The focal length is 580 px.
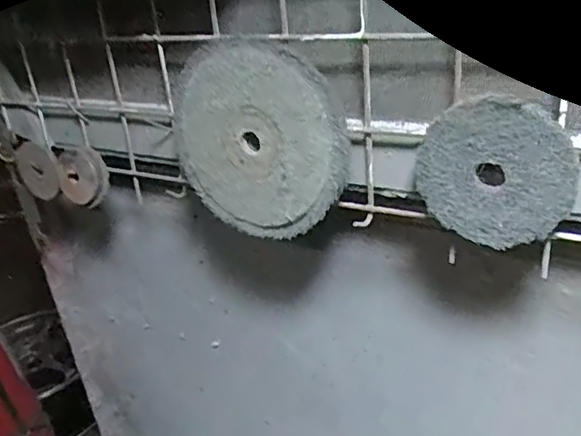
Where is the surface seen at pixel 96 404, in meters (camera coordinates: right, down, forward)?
(-0.254, 0.244, 0.753)

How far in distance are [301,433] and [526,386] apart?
259mm

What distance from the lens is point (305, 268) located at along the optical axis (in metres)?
0.494

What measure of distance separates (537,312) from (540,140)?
162mm

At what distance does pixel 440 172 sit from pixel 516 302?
142 millimetres

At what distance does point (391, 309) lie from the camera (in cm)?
47.8

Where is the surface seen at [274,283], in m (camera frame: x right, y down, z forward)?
(-0.014, 0.059, 0.523)

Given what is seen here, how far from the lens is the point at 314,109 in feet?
1.132

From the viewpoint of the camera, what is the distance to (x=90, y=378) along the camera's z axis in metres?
0.737

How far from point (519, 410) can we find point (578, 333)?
0.341 feet

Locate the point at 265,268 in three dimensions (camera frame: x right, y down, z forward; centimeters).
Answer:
(-2.2, 4.5, 51.7)

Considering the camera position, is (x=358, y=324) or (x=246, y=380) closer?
(x=358, y=324)

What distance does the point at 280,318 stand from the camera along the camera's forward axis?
0.540 metres

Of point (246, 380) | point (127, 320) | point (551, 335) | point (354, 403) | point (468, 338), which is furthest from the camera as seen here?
point (127, 320)

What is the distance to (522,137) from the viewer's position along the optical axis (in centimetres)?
29.8

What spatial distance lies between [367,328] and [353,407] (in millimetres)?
101

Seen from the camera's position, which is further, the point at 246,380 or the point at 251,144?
the point at 246,380

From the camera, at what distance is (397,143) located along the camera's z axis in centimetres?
35.8

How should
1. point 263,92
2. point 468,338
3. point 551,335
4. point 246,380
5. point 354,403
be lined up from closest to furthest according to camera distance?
point 263,92
point 551,335
point 468,338
point 354,403
point 246,380

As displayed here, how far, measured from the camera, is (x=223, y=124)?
38.7 centimetres

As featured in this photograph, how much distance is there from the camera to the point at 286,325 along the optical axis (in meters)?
0.541

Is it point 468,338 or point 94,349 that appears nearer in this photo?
point 468,338

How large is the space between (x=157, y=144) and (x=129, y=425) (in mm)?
447
